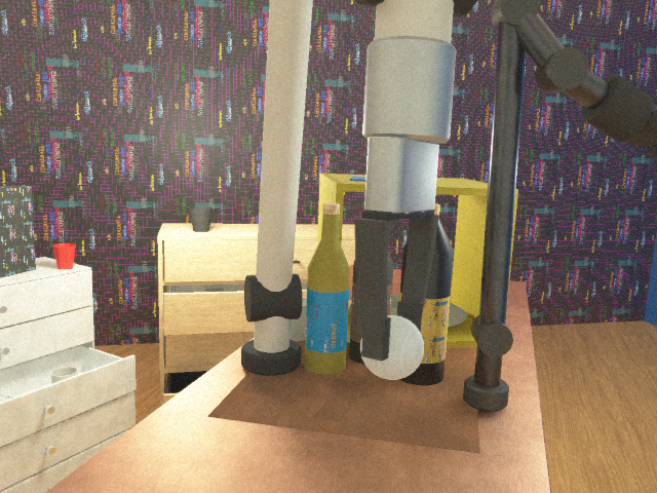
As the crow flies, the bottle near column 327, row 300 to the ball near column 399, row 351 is 20.6 in.
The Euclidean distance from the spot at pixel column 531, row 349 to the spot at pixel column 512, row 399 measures 10.4 in.
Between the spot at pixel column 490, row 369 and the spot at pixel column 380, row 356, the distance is 19.3 in.
